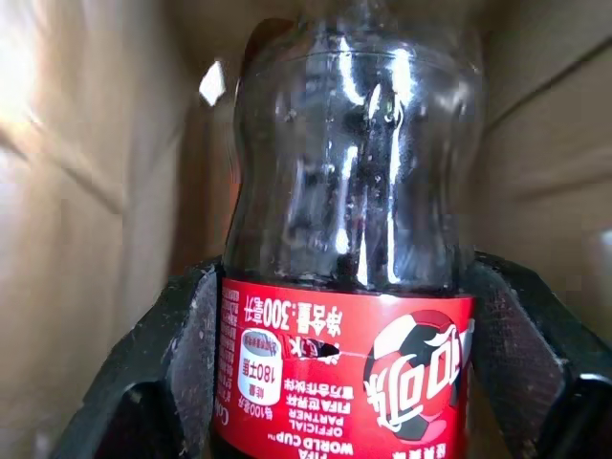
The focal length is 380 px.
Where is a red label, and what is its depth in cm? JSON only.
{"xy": [383, 396], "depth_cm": 6.6}
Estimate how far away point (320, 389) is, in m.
0.067
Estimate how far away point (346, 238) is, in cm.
7.2
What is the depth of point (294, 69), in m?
0.078
